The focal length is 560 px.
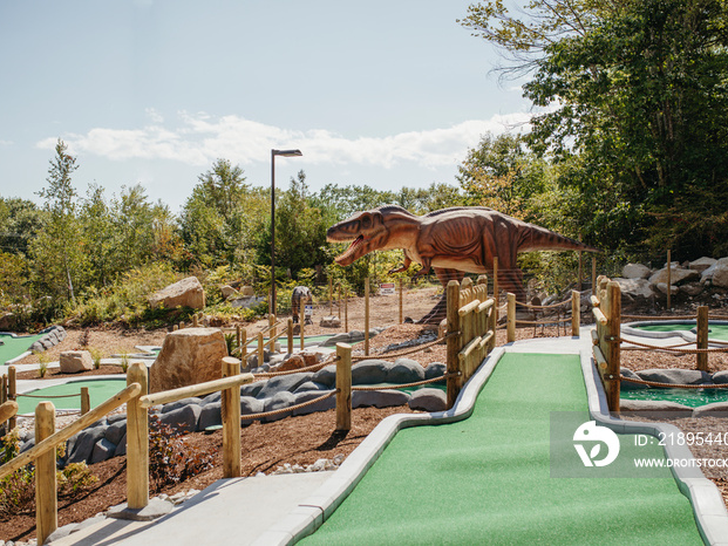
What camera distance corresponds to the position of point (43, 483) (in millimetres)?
3899

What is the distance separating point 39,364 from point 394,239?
11.0 meters

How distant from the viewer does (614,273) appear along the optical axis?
16493 mm

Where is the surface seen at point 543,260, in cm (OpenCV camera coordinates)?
(606, -42, 1906)

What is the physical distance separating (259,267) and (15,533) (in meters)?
22.2

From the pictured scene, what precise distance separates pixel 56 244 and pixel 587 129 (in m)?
23.0

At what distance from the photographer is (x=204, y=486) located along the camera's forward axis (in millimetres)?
4677

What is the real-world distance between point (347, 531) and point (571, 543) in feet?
3.96

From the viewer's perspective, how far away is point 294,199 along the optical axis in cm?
3032

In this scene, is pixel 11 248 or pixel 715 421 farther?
pixel 11 248

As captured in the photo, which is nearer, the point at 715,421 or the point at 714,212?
the point at 715,421

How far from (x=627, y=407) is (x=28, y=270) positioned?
2718 cm

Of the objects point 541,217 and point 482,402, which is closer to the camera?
point 482,402

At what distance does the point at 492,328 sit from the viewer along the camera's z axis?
912cm

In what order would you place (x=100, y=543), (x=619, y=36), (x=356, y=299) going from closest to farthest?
(x=100, y=543)
(x=619, y=36)
(x=356, y=299)

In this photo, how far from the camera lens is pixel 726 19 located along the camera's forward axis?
16.7 m

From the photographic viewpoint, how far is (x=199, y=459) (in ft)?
17.2

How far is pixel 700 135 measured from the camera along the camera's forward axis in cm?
1690

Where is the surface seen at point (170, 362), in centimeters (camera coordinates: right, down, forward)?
(-340, 158, 993)

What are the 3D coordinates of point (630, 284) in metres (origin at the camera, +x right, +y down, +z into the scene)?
(6.99, 0.29, 14.81)

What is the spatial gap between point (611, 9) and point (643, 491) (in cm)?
1747

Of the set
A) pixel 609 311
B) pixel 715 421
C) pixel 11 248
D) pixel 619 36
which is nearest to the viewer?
pixel 715 421

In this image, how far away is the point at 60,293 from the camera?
25.9m
